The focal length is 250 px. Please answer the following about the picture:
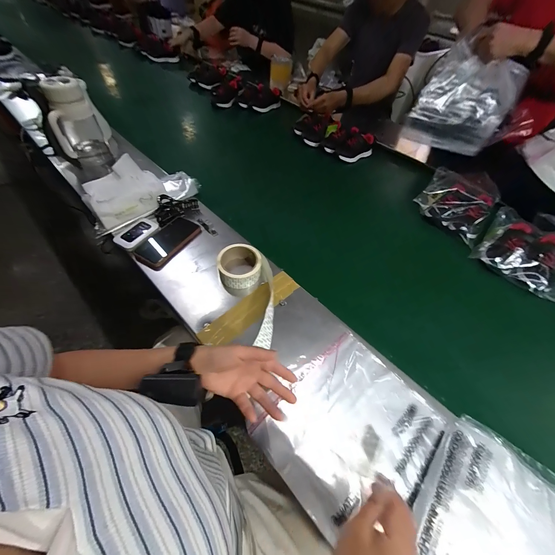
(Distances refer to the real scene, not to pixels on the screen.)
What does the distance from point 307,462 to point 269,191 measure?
4.159 feet

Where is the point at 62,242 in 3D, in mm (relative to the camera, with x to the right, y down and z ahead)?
(-1168, -189, 1383)

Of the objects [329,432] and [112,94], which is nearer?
[329,432]

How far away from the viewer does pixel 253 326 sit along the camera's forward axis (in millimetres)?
511

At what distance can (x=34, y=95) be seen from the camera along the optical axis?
70.6cm

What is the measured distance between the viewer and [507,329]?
1.935 feet

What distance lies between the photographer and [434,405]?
1.475 feet

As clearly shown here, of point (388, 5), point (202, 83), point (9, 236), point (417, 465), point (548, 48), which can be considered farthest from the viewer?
point (9, 236)

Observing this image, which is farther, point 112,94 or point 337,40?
point 112,94

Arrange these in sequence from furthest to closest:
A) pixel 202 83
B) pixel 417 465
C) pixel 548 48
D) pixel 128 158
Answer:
pixel 202 83 → pixel 548 48 → pixel 128 158 → pixel 417 465

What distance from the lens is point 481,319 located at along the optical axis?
599 mm

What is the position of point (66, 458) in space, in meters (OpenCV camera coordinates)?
(-0.133, 0.115, 0.161)

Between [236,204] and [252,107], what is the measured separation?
517 millimetres

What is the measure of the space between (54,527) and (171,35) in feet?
7.27

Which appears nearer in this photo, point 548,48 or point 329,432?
point 329,432

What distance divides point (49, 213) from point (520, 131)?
215.0 centimetres

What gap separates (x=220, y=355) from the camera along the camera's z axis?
1.132 ft

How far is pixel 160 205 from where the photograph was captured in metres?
0.66

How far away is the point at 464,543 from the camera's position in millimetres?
312

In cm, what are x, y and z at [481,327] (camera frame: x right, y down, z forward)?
(46.9, 11.5, 58.4)

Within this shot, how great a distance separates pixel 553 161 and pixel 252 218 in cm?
130.0

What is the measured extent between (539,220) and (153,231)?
1097 mm

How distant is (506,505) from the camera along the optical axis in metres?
0.33
